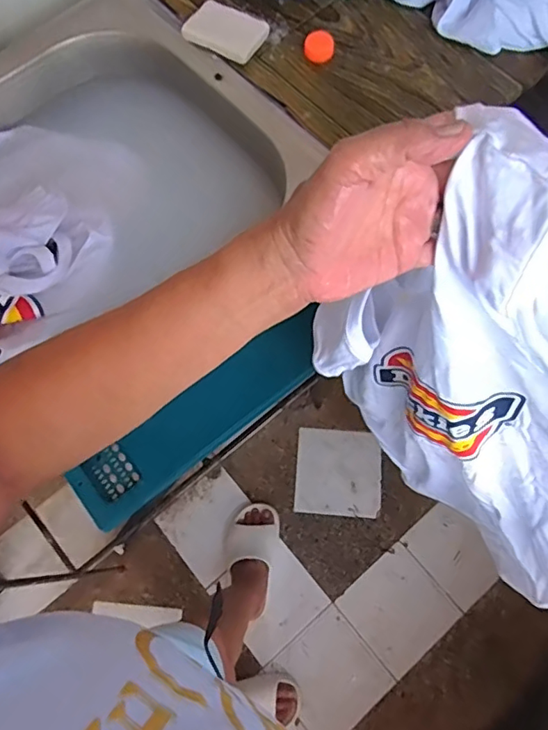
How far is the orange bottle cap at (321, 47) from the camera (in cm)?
58.5
